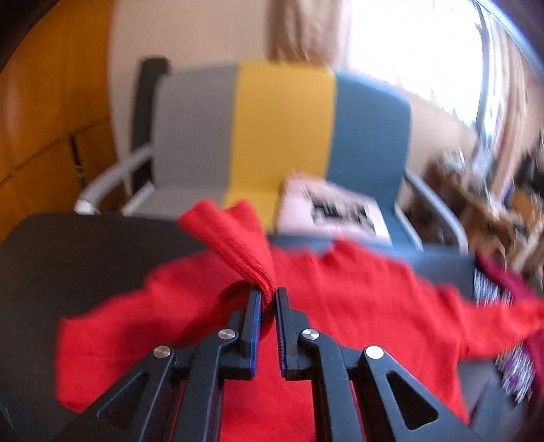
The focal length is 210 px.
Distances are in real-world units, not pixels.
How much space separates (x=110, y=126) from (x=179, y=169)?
72.9 cm

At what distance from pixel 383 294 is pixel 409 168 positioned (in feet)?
3.688

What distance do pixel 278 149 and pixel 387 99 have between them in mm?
516

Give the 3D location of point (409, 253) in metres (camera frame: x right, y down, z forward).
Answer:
(0.288, 0.039, 0.351)

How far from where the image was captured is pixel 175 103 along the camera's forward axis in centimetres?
67.5

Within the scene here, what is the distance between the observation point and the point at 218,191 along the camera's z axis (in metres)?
0.817

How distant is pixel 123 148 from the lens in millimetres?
1041

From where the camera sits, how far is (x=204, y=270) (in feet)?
0.855

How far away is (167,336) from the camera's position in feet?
0.608

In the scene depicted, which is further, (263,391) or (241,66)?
(241,66)

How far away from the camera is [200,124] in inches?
27.92

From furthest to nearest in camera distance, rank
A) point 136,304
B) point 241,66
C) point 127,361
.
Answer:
point 241,66 → point 136,304 → point 127,361

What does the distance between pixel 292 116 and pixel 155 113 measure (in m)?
0.587

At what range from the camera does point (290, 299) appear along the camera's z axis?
0.242m

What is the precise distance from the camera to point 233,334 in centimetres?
7.6

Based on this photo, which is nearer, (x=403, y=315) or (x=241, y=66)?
(x=403, y=315)

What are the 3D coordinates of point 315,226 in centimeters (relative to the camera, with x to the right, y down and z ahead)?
(13.6, -2.1, 59.5)
